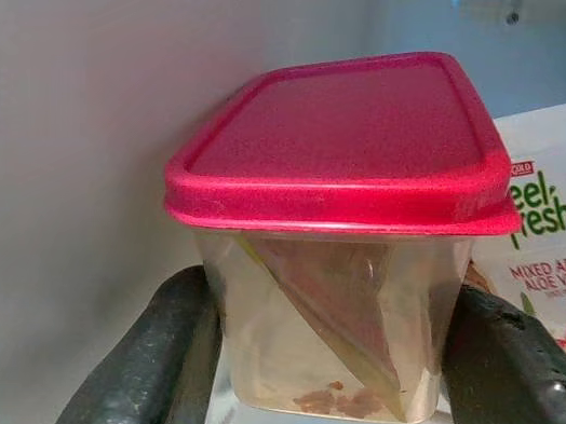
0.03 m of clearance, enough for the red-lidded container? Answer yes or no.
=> No.
